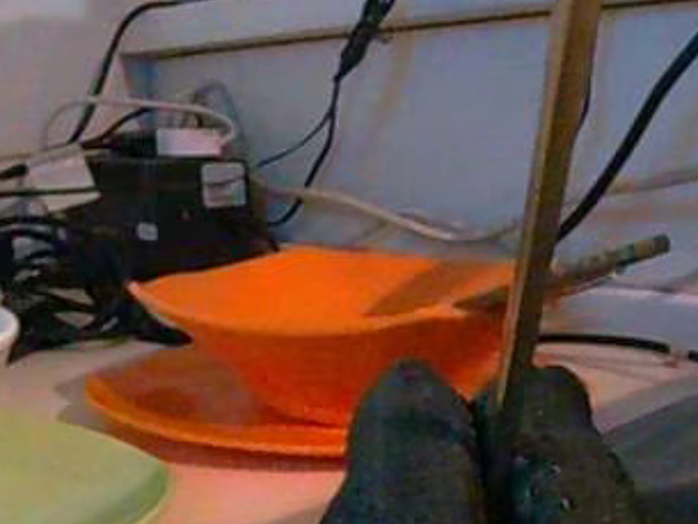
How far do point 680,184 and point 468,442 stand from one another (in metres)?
0.394

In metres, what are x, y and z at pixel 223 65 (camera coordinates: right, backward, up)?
(-0.105, -0.801, 0.163)

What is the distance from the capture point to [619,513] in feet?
0.220

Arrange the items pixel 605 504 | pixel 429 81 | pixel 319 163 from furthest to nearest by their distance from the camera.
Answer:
pixel 319 163
pixel 429 81
pixel 605 504

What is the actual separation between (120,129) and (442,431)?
788 mm

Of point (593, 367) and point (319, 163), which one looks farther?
point (319, 163)

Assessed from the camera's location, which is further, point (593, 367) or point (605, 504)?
point (593, 367)

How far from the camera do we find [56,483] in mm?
316

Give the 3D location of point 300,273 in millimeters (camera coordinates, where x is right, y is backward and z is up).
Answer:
(-26, -495, -7)

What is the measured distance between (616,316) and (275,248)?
0.294m

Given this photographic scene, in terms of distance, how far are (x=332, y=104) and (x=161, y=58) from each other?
0.260 meters

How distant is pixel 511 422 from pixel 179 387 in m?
0.370

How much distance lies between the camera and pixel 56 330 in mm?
571

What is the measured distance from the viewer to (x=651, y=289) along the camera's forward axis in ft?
1.680

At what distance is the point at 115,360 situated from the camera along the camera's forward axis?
1.763 ft

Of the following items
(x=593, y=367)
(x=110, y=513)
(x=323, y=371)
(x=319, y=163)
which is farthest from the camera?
(x=319, y=163)

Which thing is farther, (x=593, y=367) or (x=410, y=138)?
(x=410, y=138)

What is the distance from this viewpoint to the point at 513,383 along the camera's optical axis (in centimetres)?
8.1

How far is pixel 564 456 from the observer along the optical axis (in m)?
0.074

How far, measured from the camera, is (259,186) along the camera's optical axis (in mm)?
750

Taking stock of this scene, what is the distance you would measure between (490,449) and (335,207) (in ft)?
2.008

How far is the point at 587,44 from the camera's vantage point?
0.220 feet

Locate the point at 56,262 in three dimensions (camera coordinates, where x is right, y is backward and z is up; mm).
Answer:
(-203, -656, -1)
